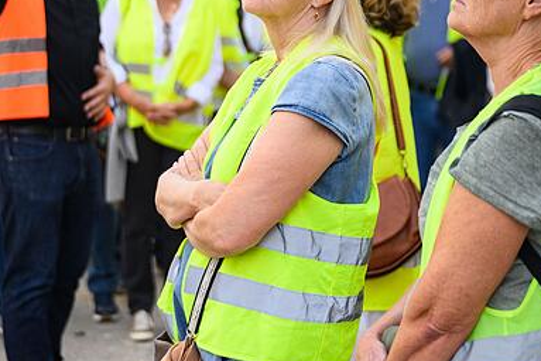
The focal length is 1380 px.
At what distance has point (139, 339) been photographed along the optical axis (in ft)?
23.3

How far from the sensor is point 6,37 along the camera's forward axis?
5.25 metres

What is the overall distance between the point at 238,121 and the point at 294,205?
0.26m

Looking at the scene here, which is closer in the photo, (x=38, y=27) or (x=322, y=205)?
(x=322, y=205)

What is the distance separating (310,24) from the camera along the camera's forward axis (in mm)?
3219

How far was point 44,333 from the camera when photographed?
17.8 ft

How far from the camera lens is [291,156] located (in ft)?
9.61

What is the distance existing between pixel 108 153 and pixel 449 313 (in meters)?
4.92

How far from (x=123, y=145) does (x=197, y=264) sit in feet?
13.3

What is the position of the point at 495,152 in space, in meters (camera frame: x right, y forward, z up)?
(0.40, 2.44, 0.05)

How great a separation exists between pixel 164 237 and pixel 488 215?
473 cm

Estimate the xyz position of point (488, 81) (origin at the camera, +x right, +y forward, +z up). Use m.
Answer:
(1.34, 8.50, 0.61)

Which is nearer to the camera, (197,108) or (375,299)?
(375,299)

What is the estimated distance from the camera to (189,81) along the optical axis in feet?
22.9

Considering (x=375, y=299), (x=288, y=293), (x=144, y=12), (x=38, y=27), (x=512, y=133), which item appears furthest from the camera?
(x=144, y=12)

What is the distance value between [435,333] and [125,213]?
192 inches

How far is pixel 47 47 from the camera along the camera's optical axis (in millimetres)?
5324

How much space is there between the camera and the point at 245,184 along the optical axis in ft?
9.66

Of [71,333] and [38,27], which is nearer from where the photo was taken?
[38,27]

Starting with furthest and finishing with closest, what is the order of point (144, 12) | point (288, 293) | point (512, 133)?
point (144, 12) > point (288, 293) > point (512, 133)

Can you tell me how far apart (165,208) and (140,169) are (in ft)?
13.1

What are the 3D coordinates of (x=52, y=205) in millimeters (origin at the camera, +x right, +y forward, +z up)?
(-837, 5322, -98)

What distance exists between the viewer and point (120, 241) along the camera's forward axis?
8.26 metres
